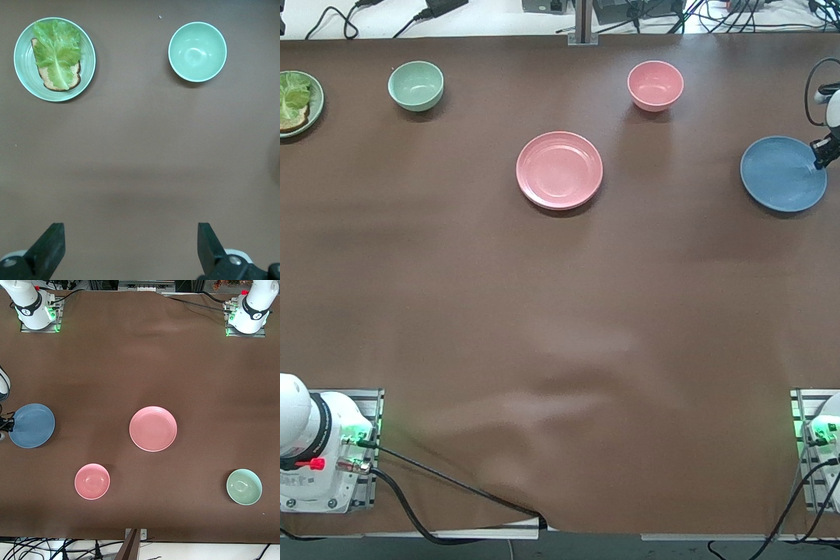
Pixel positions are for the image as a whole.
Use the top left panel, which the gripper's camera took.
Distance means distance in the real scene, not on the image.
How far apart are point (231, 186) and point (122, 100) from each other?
14.35 inches

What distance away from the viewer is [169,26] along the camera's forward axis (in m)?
0.562

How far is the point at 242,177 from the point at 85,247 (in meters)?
0.463

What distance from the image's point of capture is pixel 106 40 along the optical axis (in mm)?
569

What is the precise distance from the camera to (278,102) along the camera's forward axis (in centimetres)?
56.9

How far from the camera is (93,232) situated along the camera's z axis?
0.609 meters

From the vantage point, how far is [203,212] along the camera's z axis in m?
0.596

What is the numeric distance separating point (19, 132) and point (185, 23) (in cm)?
50.8

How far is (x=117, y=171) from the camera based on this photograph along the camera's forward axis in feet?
1.944

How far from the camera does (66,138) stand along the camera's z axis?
591 mm

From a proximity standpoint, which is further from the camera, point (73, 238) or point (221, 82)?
point (73, 238)

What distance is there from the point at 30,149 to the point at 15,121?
0.268 feet

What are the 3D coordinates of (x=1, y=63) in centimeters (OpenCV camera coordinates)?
(-35.2, -19.5, 58.1)

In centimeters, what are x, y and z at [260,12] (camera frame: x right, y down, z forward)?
(30.1, -31.7, 55.2)

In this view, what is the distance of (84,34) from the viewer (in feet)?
1.804

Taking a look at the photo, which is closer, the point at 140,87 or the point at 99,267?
the point at 140,87
